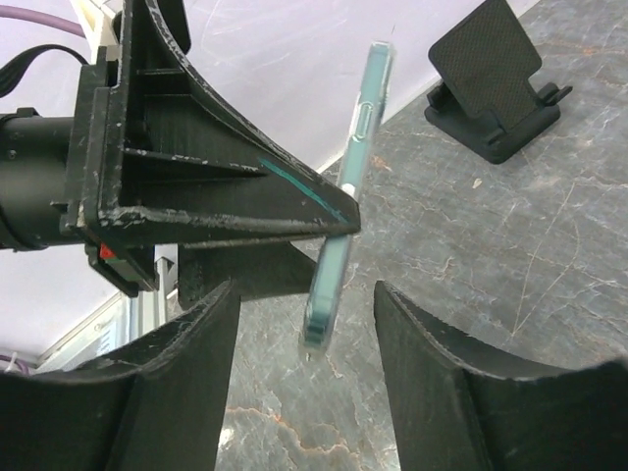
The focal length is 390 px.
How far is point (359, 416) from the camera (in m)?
0.287
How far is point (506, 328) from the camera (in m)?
0.262
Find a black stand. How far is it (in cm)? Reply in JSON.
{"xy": [485, 103], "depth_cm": 30.1}
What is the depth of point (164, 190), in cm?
12.8
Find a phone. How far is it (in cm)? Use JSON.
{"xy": [321, 309], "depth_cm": 13.3}
